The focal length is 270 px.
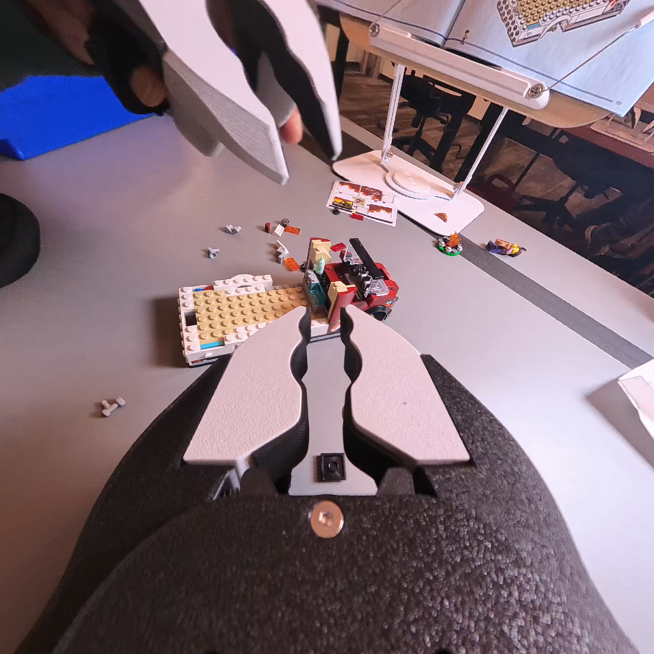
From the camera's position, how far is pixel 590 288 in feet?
1.217

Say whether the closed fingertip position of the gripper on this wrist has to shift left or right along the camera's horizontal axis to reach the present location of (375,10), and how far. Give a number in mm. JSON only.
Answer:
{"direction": "right", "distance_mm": 55}

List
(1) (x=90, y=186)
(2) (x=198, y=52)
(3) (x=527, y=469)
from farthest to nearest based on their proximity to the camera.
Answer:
(1) (x=90, y=186)
(2) (x=198, y=52)
(3) (x=527, y=469)

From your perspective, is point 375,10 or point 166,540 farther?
point 375,10

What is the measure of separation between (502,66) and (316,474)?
411 millimetres

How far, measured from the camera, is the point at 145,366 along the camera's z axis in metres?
0.196

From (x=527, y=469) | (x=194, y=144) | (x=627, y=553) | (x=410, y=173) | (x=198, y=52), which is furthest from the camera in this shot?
(x=410, y=173)

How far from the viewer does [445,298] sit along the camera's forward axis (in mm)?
302

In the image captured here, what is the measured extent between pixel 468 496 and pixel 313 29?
184 mm

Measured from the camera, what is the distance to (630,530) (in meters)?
0.191

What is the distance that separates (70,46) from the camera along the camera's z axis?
137 mm

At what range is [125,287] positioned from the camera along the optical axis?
0.760 ft

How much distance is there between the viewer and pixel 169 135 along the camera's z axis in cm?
40.4

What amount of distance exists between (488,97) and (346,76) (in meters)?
4.864

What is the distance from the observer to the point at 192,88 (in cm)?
10.1

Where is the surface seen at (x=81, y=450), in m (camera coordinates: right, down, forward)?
(-0.142, 0.072, 0.159)

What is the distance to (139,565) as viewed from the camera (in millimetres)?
44

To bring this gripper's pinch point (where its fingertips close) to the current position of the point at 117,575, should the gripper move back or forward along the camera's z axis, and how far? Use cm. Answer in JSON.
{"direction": "back", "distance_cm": 10.1}

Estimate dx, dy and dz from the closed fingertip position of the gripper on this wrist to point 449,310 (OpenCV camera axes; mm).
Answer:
(130, -9, 148)

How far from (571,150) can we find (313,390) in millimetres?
1707

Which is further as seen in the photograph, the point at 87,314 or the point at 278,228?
the point at 278,228

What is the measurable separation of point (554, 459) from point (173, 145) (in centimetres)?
56.3

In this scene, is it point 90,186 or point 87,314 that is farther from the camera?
point 90,186

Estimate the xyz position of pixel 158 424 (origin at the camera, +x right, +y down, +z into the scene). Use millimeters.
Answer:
(-44, 25, 71)

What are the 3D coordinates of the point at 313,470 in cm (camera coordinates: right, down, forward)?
(-0.9, 9.2, 17.6)

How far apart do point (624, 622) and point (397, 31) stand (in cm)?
52.5

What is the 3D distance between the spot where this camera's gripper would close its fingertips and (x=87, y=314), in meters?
0.195
